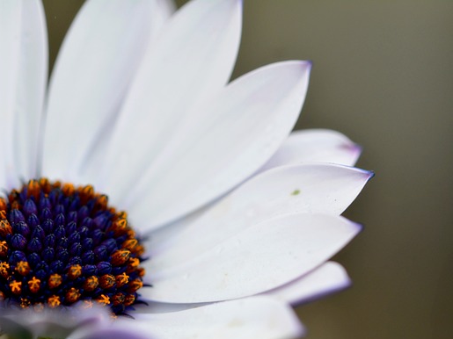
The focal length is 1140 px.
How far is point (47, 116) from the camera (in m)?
0.104
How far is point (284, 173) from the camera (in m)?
0.094
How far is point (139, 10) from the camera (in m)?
0.101
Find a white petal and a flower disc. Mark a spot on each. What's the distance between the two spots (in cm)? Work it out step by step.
White petal: pixel (264, 205), depth ≈ 9.6 cm
Flower disc: pixel (57, 248), depth ≈ 9.3 cm
Offset in the image plane ≈ 1.8 cm
Depth offset = 9.6 − 9.3 = 0.3 cm
Total distance = √(offset in the image plane² + depth offset²) = √(1.8² + 0.3²) = 1.8 cm
